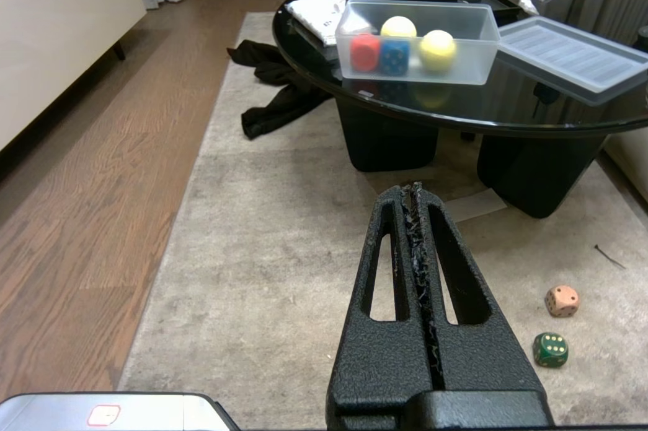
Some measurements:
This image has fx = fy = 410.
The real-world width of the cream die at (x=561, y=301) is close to 0.063 m.
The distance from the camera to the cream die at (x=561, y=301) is 0.797 m.
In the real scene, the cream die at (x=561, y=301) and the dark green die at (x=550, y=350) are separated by 0.121 m, point to point.
